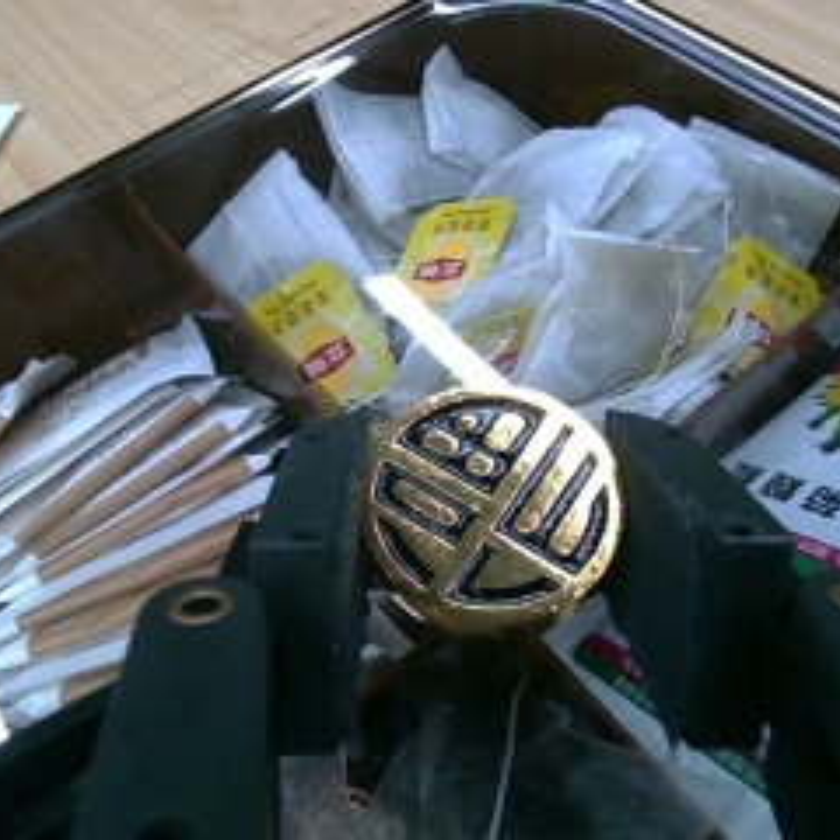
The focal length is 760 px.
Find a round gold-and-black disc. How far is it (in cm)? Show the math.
Position in the image: (488, 491)
Edges: (369, 511), (621, 511)
Span in the image = 621 - 369 = 252 px
True span ≈ 2.7 cm
Depth = focal length · true span / span in the image = 760 · 2.7 / 252 = 8.1 cm
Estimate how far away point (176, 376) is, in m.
0.157
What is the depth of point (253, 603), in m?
0.065
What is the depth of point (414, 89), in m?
0.202
